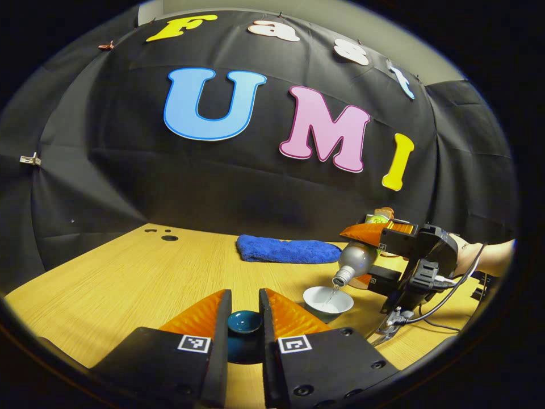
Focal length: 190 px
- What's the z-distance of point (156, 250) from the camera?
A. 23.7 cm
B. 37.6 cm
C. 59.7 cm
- B
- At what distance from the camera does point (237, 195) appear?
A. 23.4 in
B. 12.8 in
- A
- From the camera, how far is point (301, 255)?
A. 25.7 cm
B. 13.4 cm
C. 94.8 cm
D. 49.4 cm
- D
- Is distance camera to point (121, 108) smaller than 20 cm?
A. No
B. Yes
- A
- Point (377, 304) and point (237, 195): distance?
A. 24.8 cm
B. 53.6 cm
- B
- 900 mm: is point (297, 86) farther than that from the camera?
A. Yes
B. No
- B
